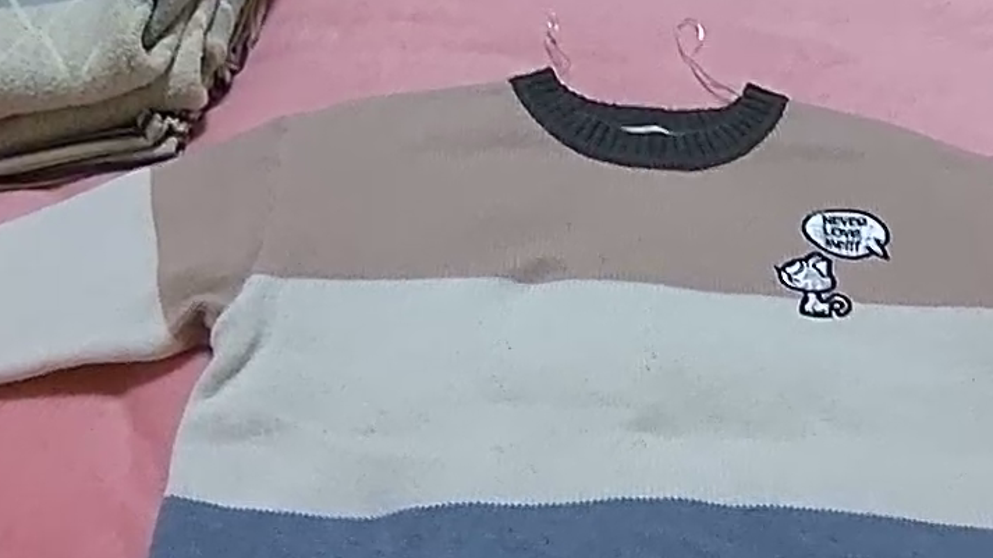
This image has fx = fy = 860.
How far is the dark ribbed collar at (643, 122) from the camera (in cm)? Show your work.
Real size: about 15.2 cm
Edge pixels: (528, 113), (770, 132)
Size in pixels = sqrt((770 - 528)^2 + (132 - 113)^2) = 243 px
Distance from the camera = focal length * real size / size in pixels = 860 * 15.2 / 243 = 53.8 cm
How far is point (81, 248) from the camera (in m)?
0.441
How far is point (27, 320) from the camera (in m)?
0.406
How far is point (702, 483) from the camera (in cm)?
37.2
